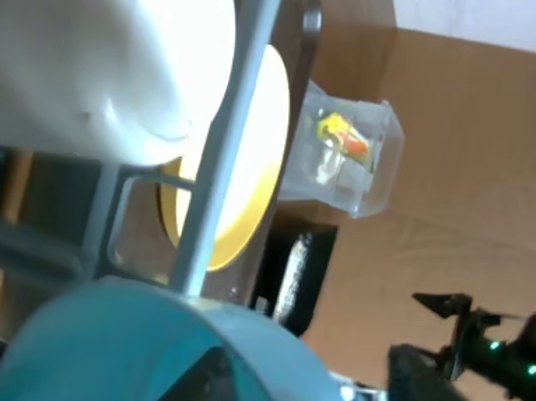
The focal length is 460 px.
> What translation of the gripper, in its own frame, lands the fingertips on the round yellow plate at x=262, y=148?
Shift 0.040 m left, 0.068 m down and 0.343 m forward.
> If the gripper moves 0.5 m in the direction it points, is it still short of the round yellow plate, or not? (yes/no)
No.
